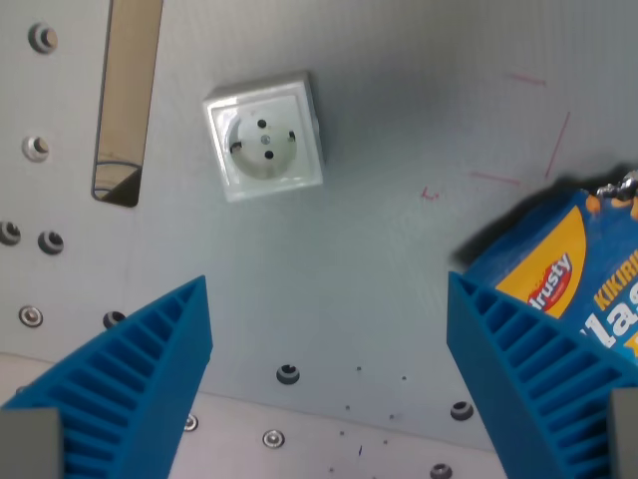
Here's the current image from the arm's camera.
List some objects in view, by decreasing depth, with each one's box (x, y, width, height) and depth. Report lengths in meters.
- blue snack bag: [466, 191, 172, 170]; 0.402 m
- white power socket: [203, 73, 120, 129]; 0.371 m

